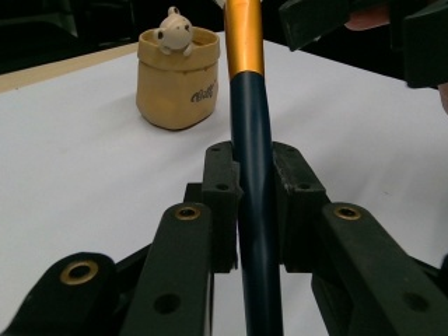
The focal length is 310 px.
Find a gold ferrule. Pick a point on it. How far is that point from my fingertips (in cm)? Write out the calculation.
Where the fingertips would meet: at (256, 173), depth: about 11.2 cm
Gold ferrule: at (247, 14), depth: about 10.7 cm
Forward = object depth - fingertip depth = 10.7 - 11.2 = -0.5 cm
Right of the fingertips: about -0.4 cm
Down from the fingertips: about -5.6 cm
Straight-line distance = sqrt(forward^2 + right^2 + down^2) = sqrt((-0.5)^2 + (-0.4)^2 + (-5.6)^2) = 5.6 cm
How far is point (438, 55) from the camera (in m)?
0.090
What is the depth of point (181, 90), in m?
0.271
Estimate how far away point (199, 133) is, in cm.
29.9
